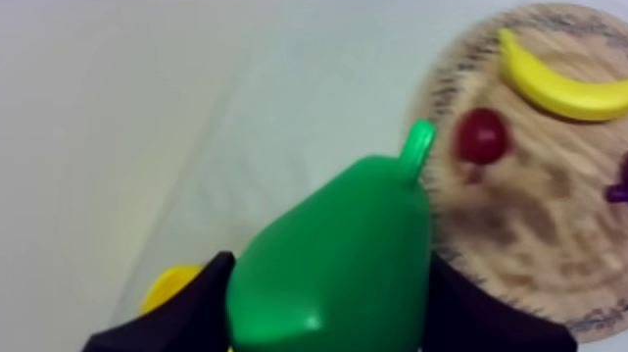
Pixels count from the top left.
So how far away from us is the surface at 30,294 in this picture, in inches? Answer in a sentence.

Along the camera's viewing axis, the surface at 30,294 is 17.8 in out.

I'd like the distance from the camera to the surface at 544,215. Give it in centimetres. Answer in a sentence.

In camera coordinates, the surface at 544,215 has a depth of 31.2 cm.

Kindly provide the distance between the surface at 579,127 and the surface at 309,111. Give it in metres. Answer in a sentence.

A straight line from the surface at 579,127 to the surface at 309,111 would be 0.301 m long.

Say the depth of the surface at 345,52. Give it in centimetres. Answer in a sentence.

From the lens, the surface at 345,52 is about 42.5 cm away.

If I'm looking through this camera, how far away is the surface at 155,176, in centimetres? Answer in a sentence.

The distance from the camera to the surface at 155,176 is 50.9 cm.

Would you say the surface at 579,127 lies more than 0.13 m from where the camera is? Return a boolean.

True

